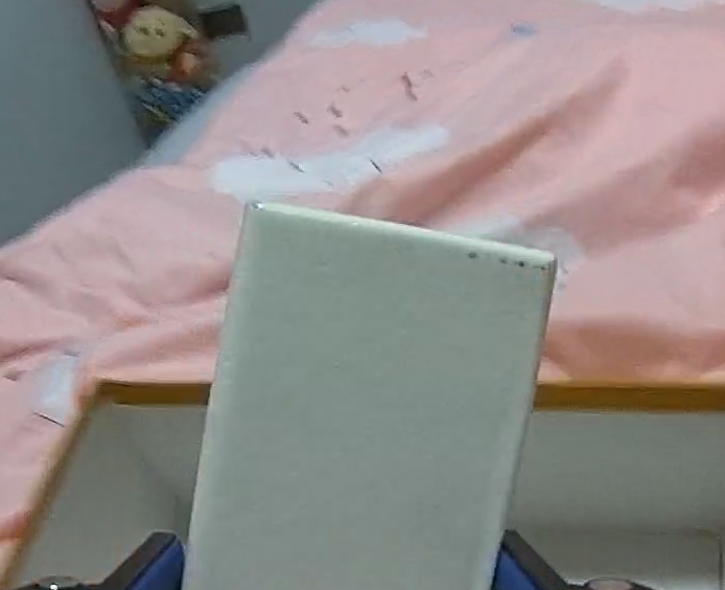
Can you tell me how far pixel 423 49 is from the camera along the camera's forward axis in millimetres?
893

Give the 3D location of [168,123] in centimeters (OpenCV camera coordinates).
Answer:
(-52.6, -47.4, 206.8)

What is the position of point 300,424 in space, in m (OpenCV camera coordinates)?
(-0.009, 0.020, 0.118)

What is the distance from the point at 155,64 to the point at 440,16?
3.999 ft

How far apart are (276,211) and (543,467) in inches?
9.16

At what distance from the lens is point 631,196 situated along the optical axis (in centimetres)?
51.4

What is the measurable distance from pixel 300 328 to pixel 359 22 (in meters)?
0.977

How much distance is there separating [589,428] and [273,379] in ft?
0.681

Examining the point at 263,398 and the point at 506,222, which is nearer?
the point at 263,398

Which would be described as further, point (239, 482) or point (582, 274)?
point (582, 274)

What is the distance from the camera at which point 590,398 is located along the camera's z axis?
0.931 ft

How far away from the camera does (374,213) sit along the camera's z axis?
0.576 m

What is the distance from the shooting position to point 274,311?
0.398 ft

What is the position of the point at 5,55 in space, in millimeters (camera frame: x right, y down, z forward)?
(-852, -592, 1692)

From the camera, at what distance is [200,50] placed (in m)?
2.036

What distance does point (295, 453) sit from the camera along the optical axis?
11.8 cm

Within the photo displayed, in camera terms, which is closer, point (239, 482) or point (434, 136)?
point (239, 482)

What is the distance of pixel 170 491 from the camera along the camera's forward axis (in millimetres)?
404

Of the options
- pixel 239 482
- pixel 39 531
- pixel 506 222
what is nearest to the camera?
pixel 239 482

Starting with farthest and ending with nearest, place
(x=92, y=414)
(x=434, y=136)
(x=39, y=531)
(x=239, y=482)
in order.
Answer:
(x=434, y=136) > (x=92, y=414) > (x=39, y=531) > (x=239, y=482)

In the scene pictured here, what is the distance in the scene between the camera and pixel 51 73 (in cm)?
184.2

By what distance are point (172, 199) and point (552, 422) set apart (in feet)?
1.490

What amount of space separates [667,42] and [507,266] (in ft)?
1.762
